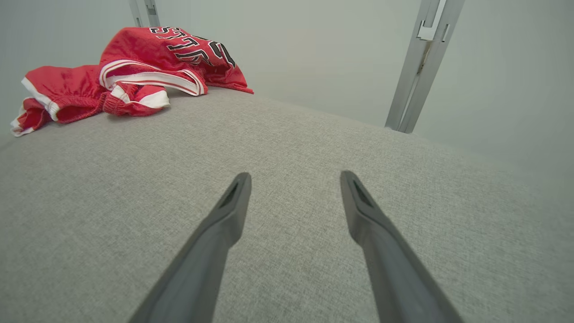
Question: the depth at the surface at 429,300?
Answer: It's about 53 millimetres away.

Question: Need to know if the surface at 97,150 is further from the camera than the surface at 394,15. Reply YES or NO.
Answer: NO

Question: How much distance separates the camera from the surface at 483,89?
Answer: Around 477 millimetres.

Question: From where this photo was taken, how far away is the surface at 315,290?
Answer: 140 millimetres.

